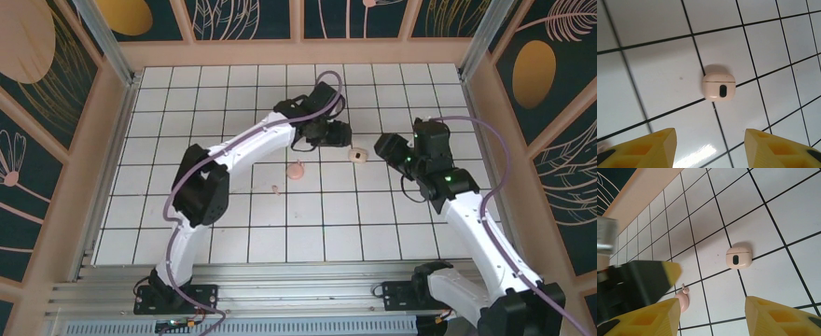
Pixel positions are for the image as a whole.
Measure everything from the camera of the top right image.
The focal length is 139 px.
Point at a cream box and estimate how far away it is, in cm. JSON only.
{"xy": [719, 87], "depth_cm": 20.3}
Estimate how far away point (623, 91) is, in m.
0.176
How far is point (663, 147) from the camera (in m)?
0.071
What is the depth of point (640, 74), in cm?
18.4
